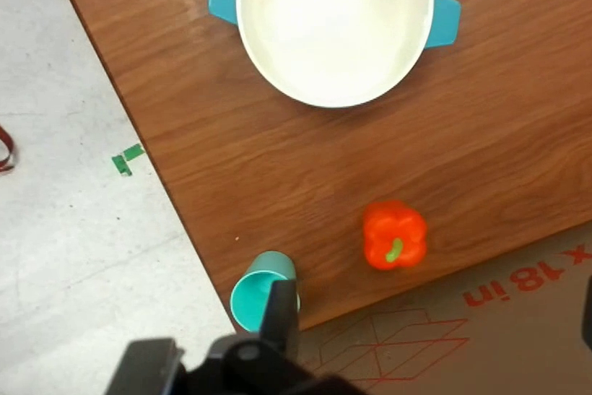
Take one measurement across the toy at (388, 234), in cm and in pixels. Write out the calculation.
Real span ≈ 4.3 cm
Edge pixels: (364, 236), (425, 233)
Apparent span = √((425 − 364)² + (236 − 233)²) = 61 px
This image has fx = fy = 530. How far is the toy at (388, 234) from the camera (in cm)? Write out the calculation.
Depth = focal length × real span ÷ apparent span = 530 × 4.3 ÷ 61 = 37.4 cm
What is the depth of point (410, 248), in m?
0.372
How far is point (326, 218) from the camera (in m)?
0.434
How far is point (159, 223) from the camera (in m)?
1.158
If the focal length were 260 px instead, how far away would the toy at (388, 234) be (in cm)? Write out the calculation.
Depth = focal length × real span ÷ apparent span = 260 × 4.3 ÷ 61 = 18.3 cm
